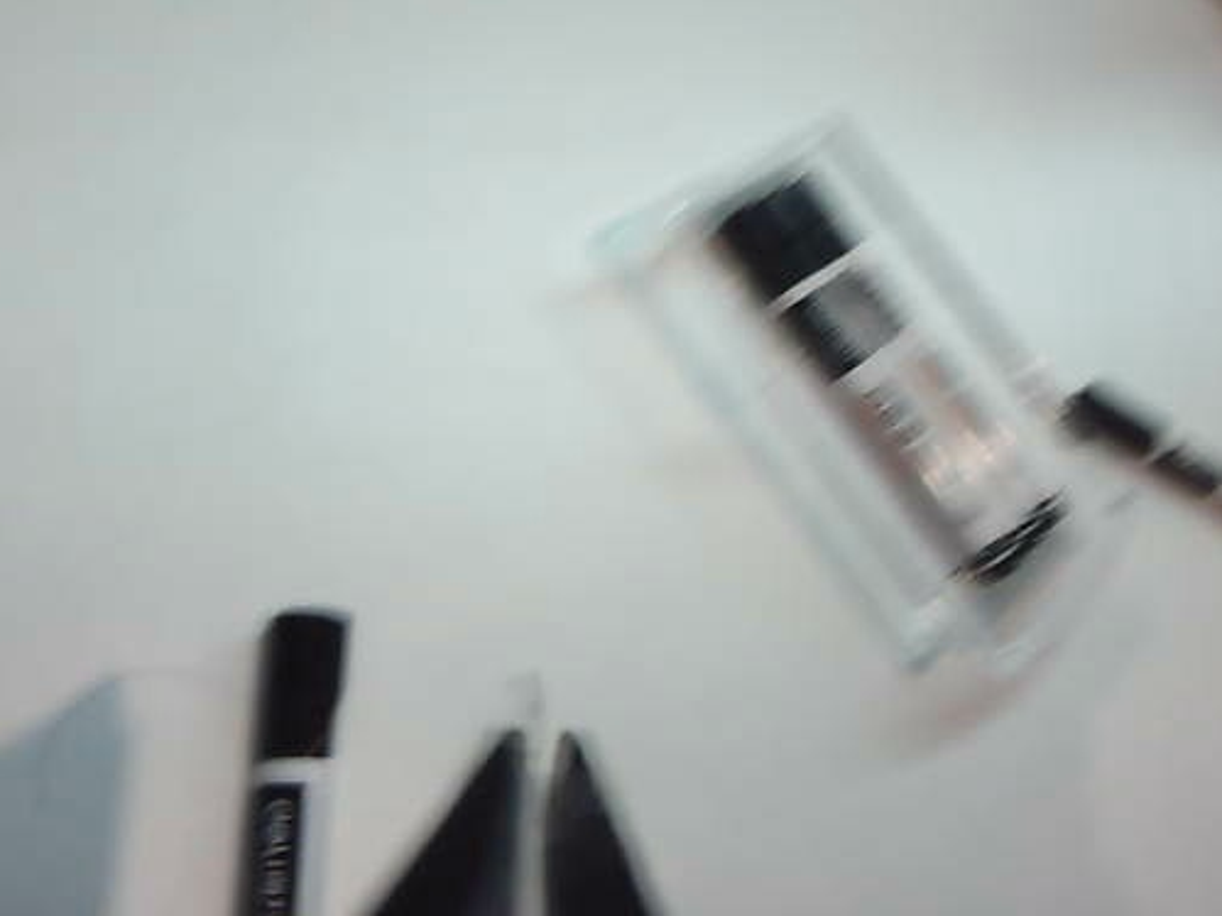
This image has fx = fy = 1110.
The black marker cap at 307,640 is approximately 17mm in width.
The physical length of the black marker cap at 307,640 comes to roughly 30mm.
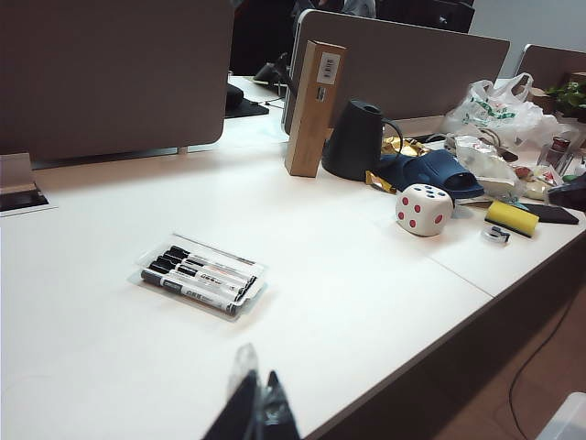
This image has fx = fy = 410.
The large die is approximately 107mm in width.
